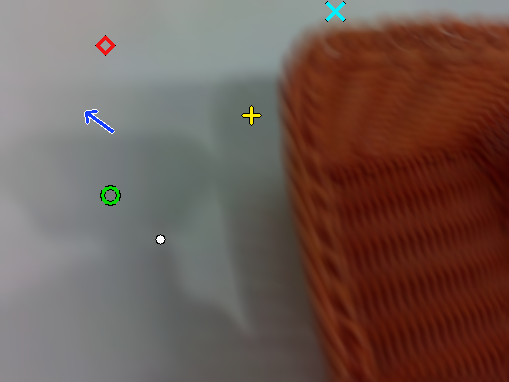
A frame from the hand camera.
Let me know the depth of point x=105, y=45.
288 mm
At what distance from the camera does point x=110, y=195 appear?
258 mm
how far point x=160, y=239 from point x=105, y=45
122 mm
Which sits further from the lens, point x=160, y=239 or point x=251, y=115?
point x=251, y=115
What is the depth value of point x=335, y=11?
335 mm
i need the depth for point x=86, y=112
271 mm
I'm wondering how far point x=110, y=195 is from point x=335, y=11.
199 mm
